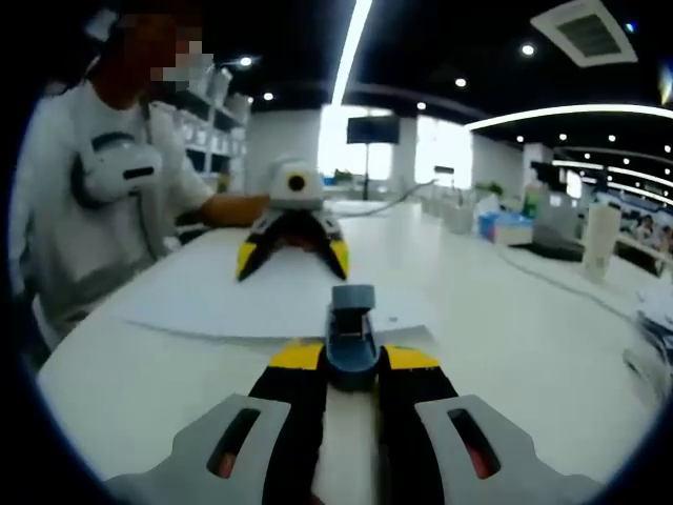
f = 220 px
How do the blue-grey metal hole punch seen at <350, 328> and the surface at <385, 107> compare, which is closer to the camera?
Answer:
blue-grey metal hole punch seen at <350, 328>
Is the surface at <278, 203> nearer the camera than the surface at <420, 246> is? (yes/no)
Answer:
Yes
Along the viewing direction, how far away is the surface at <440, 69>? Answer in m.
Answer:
2.55
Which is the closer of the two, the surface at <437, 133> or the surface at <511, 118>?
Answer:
surface at <511, 118>
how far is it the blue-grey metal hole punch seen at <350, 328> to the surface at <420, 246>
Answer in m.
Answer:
0.29
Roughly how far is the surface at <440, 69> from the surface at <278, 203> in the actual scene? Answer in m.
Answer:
3.87
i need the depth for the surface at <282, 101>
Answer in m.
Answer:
3.91
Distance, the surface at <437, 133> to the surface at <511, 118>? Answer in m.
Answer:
1.80
